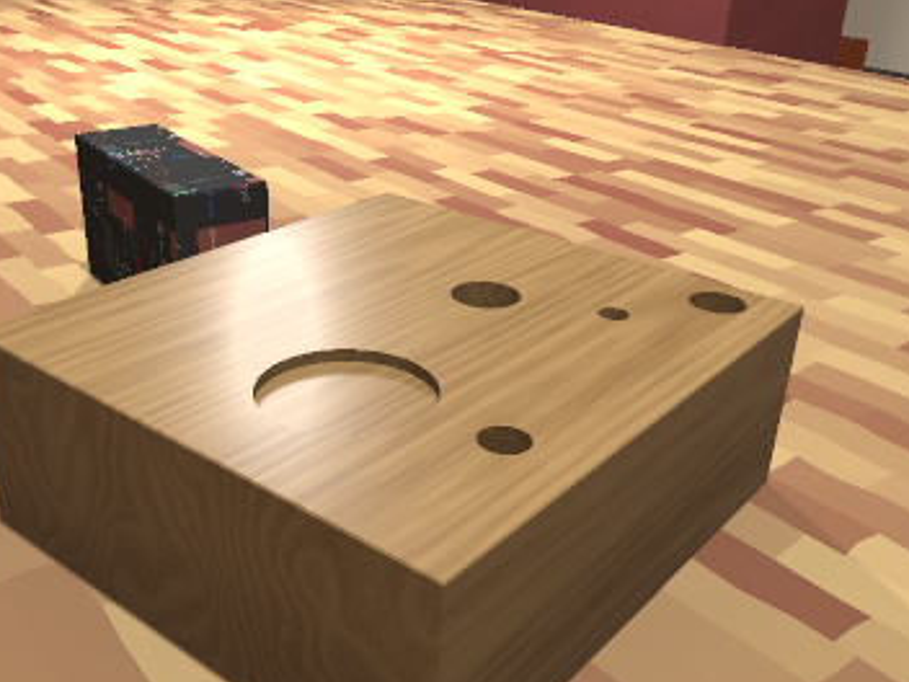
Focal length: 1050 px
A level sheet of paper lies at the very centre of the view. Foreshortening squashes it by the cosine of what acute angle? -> 65°
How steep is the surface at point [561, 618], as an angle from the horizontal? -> 90°
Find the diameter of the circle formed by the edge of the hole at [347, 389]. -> 43 mm
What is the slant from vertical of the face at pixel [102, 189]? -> 0°
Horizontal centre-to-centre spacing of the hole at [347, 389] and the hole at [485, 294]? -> 69 mm
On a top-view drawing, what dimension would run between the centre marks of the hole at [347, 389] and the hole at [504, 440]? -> 40 mm
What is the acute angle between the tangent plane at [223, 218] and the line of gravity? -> 0°
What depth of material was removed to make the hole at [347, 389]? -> 3 mm
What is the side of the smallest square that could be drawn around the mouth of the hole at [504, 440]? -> 12 mm
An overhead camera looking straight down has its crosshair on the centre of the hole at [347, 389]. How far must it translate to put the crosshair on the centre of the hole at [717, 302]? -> 115 mm
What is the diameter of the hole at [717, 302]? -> 16 mm
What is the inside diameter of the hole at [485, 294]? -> 20 mm
